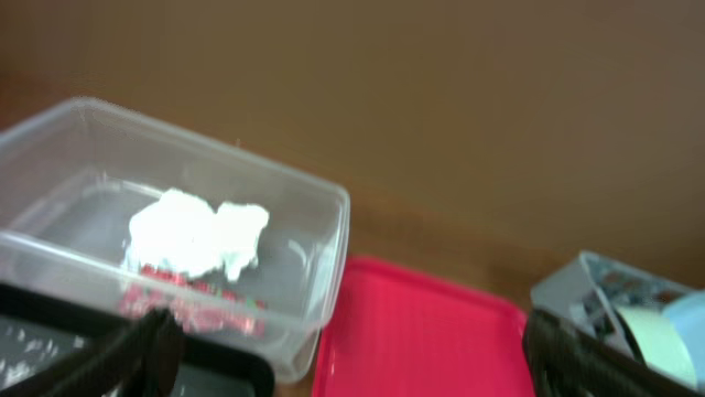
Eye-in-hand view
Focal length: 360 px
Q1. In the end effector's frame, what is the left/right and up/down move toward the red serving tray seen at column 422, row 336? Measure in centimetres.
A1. Right by 8.4 centimetres, down by 26.6 centimetres

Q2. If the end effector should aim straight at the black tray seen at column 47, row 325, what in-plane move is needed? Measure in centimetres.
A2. Left by 26.1 centimetres, down by 15.8 centimetres

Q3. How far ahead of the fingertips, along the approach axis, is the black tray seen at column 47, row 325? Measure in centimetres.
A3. 15.3 centimetres

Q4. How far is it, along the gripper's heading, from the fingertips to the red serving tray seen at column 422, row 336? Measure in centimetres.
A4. 24.4 centimetres

